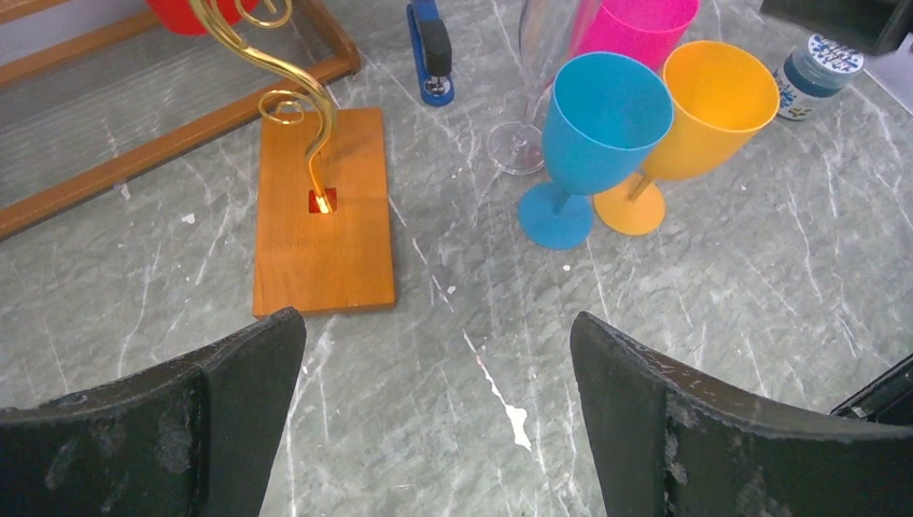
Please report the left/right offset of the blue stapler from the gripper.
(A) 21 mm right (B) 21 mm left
B
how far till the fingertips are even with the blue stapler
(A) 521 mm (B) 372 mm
B
